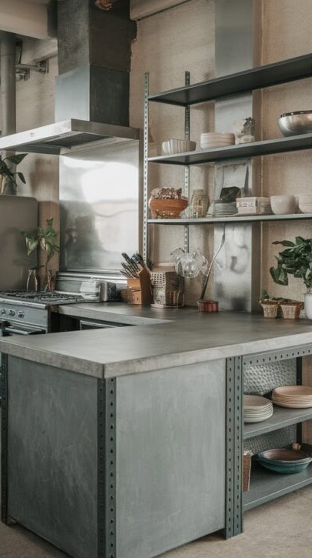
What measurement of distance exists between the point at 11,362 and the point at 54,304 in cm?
163

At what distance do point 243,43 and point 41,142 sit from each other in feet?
6.42

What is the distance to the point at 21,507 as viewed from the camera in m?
2.84

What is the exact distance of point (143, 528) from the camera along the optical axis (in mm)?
2505

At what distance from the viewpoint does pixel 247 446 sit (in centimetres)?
359

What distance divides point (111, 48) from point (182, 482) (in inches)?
145

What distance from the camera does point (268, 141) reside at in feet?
12.0

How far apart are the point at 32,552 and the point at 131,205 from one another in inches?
117

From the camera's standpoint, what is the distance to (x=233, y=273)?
4.22m

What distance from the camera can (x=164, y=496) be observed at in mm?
2578

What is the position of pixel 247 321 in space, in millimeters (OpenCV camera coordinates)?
(528, 244, 3658)

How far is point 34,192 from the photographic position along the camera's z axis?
21.2ft

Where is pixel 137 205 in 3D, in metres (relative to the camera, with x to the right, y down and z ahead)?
(-0.15, -0.59, 5.00)

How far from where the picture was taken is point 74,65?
5.14m

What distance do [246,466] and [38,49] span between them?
465 centimetres

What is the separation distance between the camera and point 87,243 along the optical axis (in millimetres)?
5552

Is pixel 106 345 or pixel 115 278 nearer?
pixel 106 345

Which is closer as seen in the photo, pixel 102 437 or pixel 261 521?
pixel 102 437

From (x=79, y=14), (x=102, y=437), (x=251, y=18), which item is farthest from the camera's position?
(x=79, y=14)

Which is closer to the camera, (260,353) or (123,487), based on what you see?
(123,487)

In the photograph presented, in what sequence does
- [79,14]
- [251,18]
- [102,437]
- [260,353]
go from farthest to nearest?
[79,14] → [251,18] → [260,353] → [102,437]

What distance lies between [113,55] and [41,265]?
210 cm

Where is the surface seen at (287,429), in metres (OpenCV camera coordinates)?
(0.81, 0.93, 3.95)
